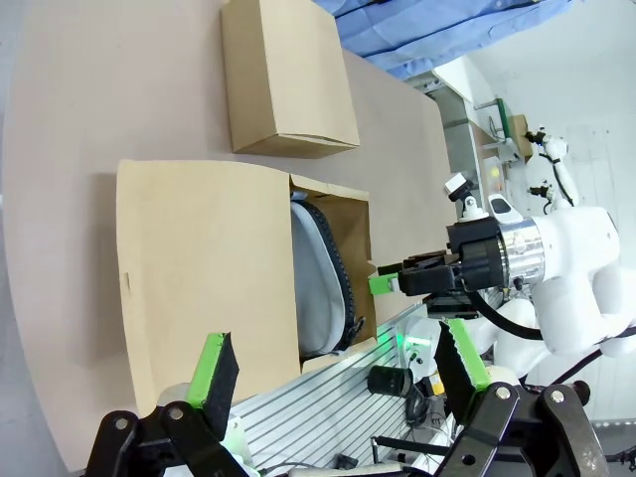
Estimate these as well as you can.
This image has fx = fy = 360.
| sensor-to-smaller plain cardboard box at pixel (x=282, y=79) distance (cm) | 41.9 |
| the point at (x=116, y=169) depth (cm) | 34.2 |
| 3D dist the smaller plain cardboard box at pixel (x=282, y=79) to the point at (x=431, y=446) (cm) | 73.7 |
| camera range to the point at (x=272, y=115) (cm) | 40.7 |
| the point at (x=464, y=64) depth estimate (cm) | 174.5 |
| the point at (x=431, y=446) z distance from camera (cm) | 65.6 |
